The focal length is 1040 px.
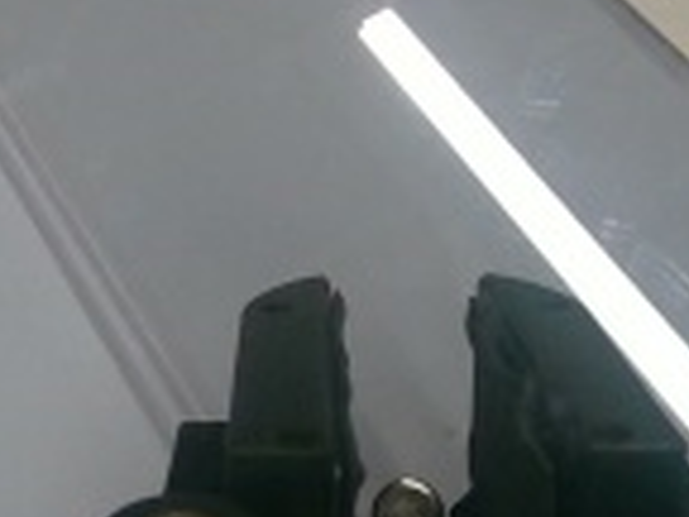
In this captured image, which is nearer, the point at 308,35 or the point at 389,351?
the point at 389,351

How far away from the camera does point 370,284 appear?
13.5cm

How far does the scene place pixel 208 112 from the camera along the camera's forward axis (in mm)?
159

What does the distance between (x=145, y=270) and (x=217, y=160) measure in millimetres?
20

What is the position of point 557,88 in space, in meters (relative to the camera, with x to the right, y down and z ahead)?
(0.031, -0.025, 0.157)

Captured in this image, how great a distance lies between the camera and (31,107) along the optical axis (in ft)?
0.53

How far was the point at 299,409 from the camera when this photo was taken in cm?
7.9

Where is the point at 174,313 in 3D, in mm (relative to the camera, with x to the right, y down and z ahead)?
(-23, 8, 142)

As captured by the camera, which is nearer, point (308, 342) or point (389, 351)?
point (308, 342)

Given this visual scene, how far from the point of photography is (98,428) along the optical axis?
134 mm

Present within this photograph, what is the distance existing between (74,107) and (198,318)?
0.04 meters

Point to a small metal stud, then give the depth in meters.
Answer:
(404, 514), 0.104 meters

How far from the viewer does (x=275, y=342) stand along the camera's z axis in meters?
0.09

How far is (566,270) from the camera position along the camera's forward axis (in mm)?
142

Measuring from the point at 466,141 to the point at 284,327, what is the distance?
0.07 metres

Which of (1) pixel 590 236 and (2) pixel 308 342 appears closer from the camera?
(2) pixel 308 342

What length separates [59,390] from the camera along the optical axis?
0.14m

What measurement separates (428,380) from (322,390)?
0.04 metres
